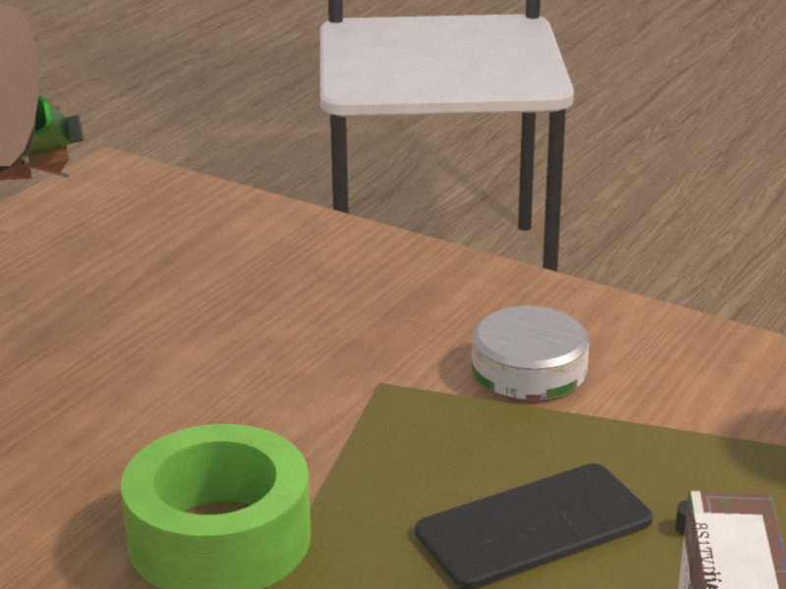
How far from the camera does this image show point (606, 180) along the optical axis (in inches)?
135.24

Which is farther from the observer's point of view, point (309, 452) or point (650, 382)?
point (650, 382)

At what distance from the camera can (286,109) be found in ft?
12.437

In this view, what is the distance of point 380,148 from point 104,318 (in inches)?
94.33

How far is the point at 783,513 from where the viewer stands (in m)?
1.003

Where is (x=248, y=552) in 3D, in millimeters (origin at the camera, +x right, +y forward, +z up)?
(-86, 925, -153)

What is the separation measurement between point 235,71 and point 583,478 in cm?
311.1

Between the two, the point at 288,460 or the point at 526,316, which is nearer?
the point at 288,460

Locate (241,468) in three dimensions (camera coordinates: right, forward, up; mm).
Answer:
(-98, 1003, -112)

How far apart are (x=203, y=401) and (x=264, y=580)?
214 mm

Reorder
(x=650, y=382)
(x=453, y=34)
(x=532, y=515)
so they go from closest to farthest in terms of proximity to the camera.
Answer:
(x=532, y=515)
(x=650, y=382)
(x=453, y=34)

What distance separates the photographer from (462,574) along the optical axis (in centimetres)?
94.1

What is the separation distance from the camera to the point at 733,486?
3.375 ft

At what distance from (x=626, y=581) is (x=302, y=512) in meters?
0.202

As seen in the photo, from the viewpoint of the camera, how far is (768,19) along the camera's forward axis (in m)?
4.311

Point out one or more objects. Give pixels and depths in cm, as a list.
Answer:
- phone [532,525]: 98.2 cm

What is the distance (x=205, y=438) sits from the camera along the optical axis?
99.8cm

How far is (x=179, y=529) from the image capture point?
3.011 ft
